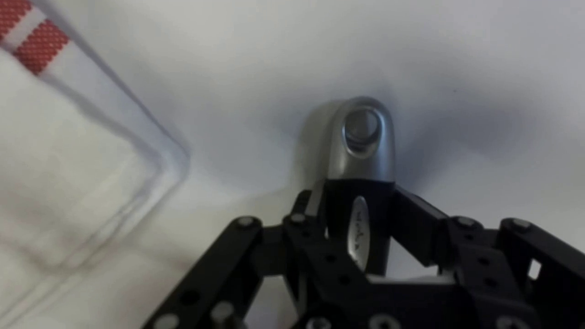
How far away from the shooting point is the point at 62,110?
128 millimetres

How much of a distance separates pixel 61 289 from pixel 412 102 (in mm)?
176

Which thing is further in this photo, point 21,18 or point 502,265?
point 21,18

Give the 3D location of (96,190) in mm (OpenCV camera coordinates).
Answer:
(-82, 10, 139)

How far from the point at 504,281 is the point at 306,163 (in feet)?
0.309

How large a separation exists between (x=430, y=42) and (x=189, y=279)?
12.9cm

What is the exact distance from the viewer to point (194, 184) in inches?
6.69

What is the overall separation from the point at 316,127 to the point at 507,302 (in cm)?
10.0

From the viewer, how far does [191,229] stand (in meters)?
0.180

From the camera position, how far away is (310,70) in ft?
0.482

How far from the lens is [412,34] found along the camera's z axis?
0.139 metres

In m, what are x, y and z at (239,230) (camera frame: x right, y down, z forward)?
(-0.019, 0.023, 0.116)

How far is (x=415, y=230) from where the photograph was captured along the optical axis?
14.5 centimetres

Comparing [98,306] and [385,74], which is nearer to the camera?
[385,74]

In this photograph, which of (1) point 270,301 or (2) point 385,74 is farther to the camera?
(1) point 270,301

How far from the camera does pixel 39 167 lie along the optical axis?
0.432ft

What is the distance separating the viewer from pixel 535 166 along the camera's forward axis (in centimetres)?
15.6
